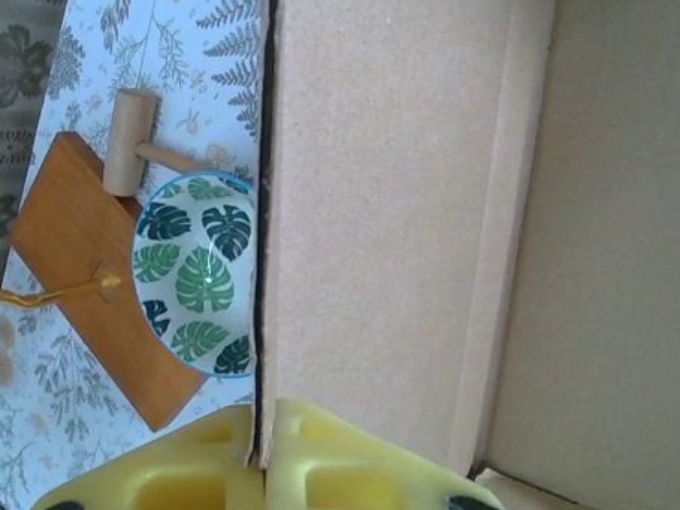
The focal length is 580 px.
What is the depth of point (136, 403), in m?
0.444
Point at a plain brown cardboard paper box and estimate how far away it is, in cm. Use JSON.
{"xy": [422, 14], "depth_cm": 15.0}
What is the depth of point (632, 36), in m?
0.229
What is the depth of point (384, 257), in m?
0.160
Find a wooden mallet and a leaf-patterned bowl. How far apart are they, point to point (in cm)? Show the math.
Wooden mallet: pixel (133, 115), depth ~ 39.6 cm
Leaf-patterned bowl: pixel (193, 249), depth ~ 39.1 cm
Difference across the image ~ 9.9 cm
Depth difference = 39.6 - 39.1 = 0.5 cm
Total distance = sqrt(difference across the image**2 + depth difference**2) = sqrt(9.9**2 + 0.5**2) = 9.9 cm
